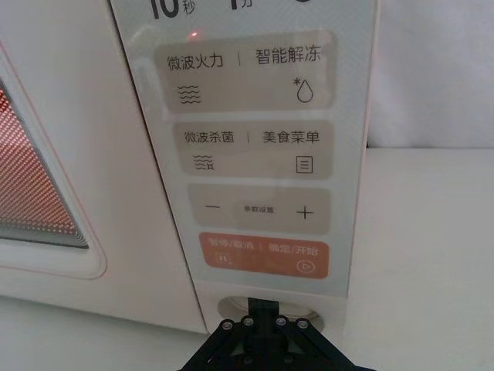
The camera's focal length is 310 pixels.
Input: Is the orange-red key farther from the camera than the control panel, or is it the other way around? Tell me briefly.
Output: It would be the orange-red key.
Input: Find the distance between the button and the camera. Answer in cm. Tell me briefly.
Output: Approximately 14.4 cm.
Input: Along its longest axis, how long is the orange-red key in cm? Tell me briefly.
Output: It's 5.8 cm long.
Input: distance from the control panel at [255, 154] to the button at [266, 316] in cm? Tell me briefly.
Output: approx 8.1 cm
